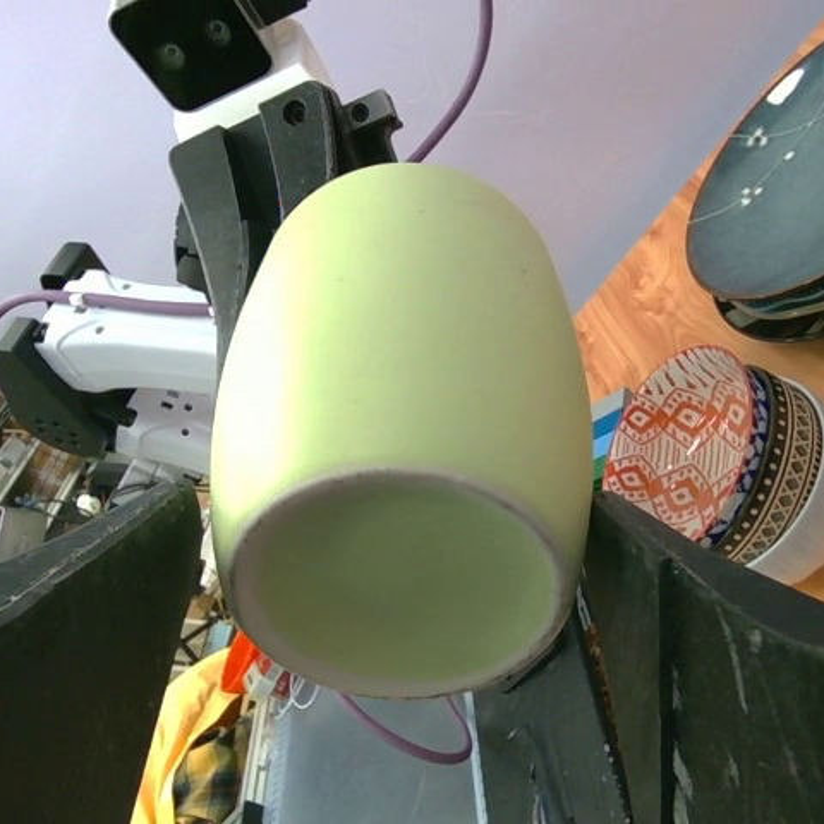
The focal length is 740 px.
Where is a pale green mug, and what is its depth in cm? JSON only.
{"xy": [402, 462], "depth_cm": 10.4}
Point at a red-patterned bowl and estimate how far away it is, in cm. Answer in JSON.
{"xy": [680, 442], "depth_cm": 43.0}
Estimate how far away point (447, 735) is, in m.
0.60
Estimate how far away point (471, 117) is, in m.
0.72
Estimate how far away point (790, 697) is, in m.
0.06
